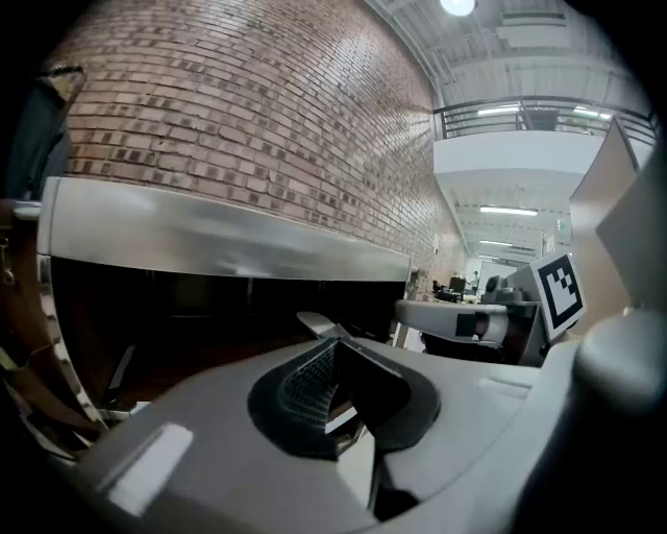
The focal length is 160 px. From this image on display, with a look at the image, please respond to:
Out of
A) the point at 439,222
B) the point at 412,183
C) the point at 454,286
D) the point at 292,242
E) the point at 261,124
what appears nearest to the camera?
the point at 292,242

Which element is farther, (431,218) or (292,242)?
(431,218)

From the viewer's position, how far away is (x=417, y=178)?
5.321 feet

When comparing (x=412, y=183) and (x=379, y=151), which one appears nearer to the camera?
(x=379, y=151)

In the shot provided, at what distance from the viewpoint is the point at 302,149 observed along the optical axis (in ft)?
2.270

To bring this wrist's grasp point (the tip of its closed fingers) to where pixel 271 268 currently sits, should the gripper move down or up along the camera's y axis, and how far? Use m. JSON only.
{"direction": "up", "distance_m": 0.047}

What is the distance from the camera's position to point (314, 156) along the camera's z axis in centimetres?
74.3

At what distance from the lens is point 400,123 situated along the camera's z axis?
1.255 m

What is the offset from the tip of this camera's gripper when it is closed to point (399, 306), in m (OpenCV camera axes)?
(0.056, -0.012, 0.036)

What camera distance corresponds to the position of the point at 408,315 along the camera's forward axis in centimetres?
13.8

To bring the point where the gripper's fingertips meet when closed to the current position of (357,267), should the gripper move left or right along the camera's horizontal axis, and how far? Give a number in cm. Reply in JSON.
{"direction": "right", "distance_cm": 3.8}

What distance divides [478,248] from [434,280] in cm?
446.4

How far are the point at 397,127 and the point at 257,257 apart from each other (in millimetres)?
1857

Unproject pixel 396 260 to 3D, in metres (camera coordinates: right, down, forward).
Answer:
(0.169, -0.009, 0.411)

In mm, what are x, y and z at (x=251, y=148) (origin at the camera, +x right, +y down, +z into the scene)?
(-354, -494, 541)

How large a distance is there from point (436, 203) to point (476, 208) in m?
2.298

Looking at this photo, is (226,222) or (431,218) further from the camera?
(431,218)

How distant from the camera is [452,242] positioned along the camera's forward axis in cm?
363.6

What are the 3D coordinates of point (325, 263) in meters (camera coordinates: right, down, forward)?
(-0.014, -0.001, 0.245)

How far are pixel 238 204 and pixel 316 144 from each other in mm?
531

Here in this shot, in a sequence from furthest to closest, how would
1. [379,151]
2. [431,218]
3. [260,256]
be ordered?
1. [431,218]
2. [379,151]
3. [260,256]

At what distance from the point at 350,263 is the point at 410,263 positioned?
292 mm

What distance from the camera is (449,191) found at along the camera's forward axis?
241.3cm

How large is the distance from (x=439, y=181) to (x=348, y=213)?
2283mm

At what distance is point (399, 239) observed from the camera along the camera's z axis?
1.484m

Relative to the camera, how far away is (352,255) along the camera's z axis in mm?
285

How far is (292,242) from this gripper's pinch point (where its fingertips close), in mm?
138
